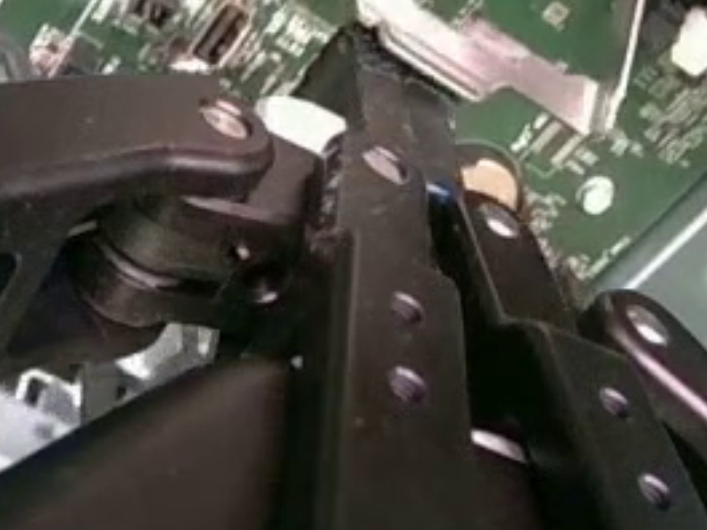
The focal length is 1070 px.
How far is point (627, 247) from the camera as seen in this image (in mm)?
240

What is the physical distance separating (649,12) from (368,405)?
141 millimetres

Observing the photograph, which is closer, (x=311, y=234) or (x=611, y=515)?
(x=611, y=515)

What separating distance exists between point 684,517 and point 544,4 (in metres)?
0.135

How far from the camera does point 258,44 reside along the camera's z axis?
20.4 cm

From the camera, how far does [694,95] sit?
0.217 meters

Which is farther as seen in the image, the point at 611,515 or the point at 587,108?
the point at 587,108

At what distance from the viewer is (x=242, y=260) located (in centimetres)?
11.8

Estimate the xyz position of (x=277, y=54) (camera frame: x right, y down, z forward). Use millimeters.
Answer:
(-15, -41, 206)

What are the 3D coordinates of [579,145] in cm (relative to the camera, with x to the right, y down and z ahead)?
(4.7, -2.5, 22.2)

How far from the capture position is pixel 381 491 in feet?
0.238

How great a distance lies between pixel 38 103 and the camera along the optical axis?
0.098m

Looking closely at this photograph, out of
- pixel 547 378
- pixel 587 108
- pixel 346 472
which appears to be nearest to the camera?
pixel 346 472

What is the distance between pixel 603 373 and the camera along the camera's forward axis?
0.102m

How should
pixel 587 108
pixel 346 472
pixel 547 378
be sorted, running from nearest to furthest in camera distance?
pixel 346 472
pixel 547 378
pixel 587 108

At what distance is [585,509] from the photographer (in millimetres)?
85

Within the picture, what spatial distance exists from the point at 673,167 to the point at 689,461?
0.415ft

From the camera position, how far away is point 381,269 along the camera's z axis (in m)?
0.098

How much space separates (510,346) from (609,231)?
0.455ft

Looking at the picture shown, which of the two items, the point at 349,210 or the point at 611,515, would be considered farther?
the point at 349,210

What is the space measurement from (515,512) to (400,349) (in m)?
0.016

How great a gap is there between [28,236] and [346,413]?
3.3 cm

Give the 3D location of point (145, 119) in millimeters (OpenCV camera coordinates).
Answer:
(-21, -15, 106)
